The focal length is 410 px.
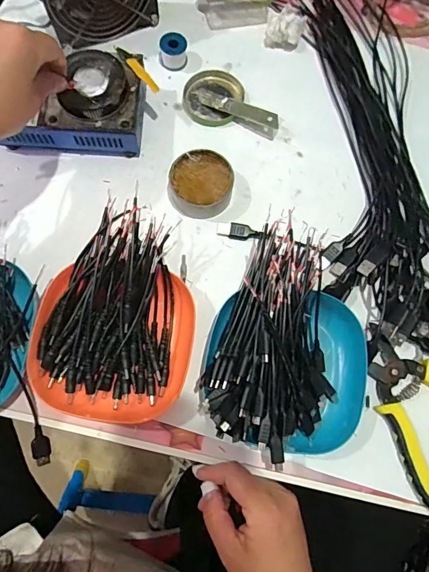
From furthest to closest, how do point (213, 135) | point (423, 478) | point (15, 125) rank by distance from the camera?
1. point (213, 135)
2. point (423, 478)
3. point (15, 125)

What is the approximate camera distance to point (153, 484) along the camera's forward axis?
0.817 meters

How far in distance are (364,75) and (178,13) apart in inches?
9.11

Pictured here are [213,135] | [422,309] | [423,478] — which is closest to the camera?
[423,478]

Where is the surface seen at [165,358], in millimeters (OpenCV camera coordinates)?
(-45, 67, 377)

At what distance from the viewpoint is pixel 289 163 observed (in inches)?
17.68

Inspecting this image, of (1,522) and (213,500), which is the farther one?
(1,522)

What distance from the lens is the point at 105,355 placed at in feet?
1.219

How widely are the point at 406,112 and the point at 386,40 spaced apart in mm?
95

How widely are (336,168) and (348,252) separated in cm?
9.7

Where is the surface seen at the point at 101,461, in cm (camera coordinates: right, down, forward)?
(-22.9, 35.5, 83.5)

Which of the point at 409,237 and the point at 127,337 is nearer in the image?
the point at 127,337

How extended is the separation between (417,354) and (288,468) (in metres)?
0.163

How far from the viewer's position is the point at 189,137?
45.3cm

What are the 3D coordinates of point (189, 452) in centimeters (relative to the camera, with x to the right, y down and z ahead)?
(-2.2, 14.9, 36.9)

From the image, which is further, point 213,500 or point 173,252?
point 173,252

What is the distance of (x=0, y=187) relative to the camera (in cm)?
42.9

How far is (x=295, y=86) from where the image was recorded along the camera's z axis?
1.534 ft

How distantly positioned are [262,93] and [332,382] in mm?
324

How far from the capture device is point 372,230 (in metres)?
0.408

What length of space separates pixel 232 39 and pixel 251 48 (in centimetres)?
2.6

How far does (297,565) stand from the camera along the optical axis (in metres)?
0.321

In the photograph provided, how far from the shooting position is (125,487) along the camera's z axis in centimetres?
82.0
